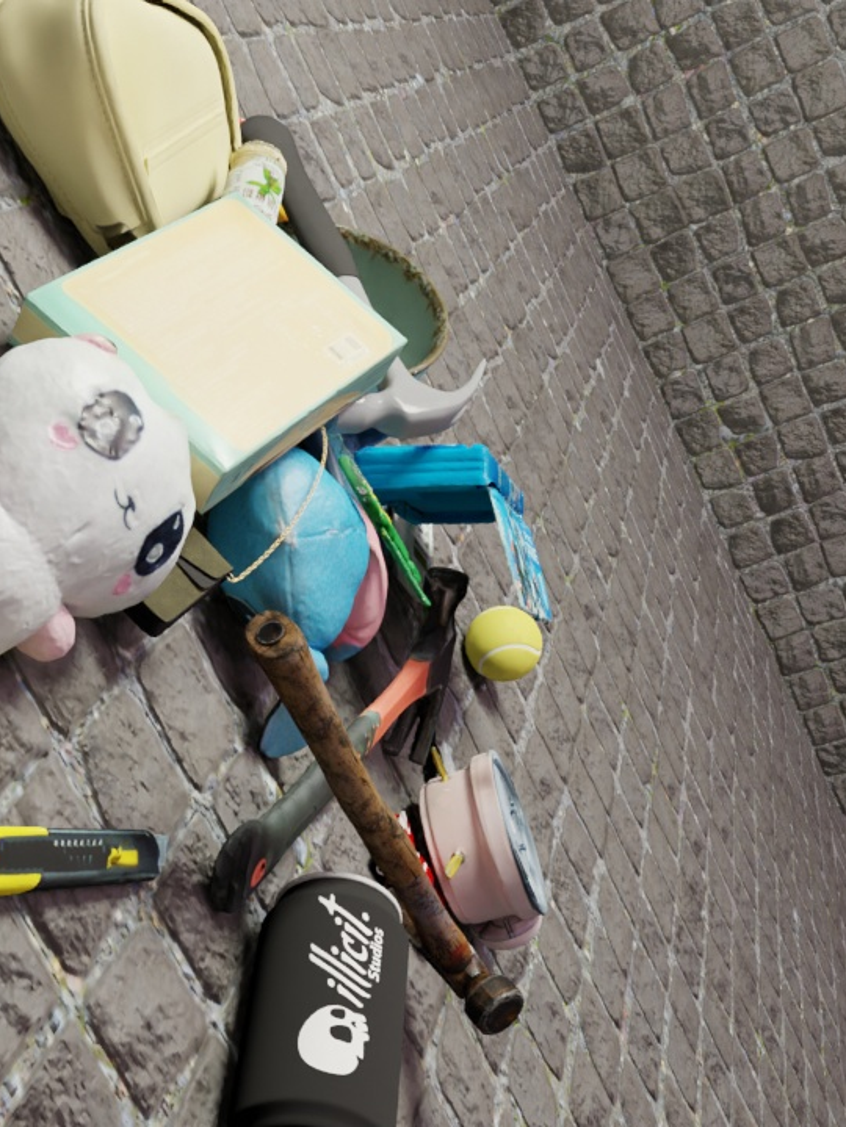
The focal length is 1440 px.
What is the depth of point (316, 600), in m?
0.85
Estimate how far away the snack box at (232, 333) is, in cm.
80.6
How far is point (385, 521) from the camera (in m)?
0.90
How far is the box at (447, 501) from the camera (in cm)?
103.4
